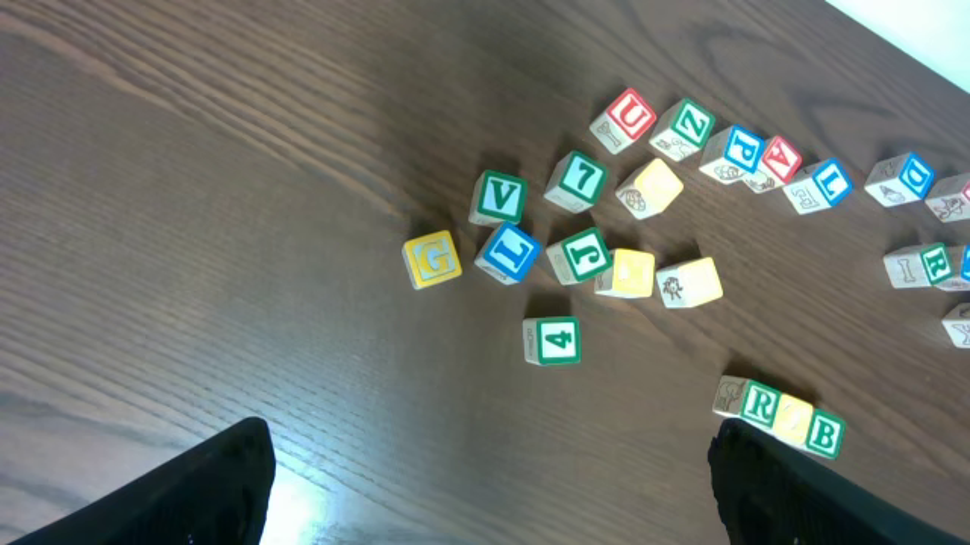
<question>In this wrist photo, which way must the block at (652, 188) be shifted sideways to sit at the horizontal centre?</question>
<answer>left</answer>
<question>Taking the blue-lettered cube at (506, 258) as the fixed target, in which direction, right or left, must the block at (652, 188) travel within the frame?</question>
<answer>left</answer>
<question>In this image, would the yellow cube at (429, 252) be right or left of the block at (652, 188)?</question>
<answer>left</answer>
